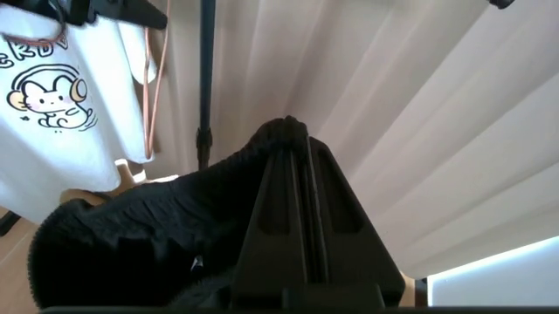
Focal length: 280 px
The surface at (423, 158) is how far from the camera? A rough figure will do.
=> 81 centimeters
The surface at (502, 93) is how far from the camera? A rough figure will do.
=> 61 centimeters
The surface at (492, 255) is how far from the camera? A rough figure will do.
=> 107 centimeters
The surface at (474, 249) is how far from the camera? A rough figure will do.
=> 109 centimeters
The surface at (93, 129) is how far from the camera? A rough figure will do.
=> 77 centimeters
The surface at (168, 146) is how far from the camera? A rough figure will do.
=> 118 centimeters
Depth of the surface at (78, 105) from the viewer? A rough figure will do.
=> 68 centimeters
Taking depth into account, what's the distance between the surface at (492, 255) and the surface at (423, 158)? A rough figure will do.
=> 59 centimeters
